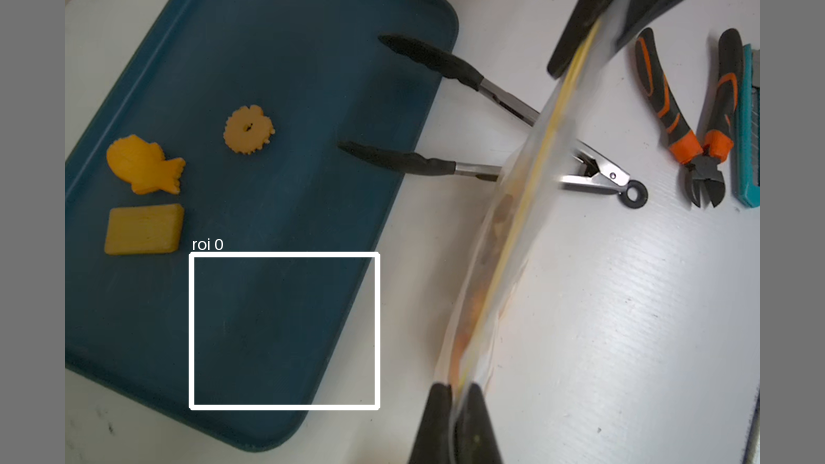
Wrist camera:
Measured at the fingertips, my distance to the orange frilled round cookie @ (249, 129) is 11.9 in.
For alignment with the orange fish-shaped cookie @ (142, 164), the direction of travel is left.
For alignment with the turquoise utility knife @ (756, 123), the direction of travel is right.
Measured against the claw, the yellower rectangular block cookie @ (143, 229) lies left.
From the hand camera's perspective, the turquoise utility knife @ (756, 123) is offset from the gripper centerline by 0.3 in up.
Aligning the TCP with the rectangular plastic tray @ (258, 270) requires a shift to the left.
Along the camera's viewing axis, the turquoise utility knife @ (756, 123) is 12.1 in out.
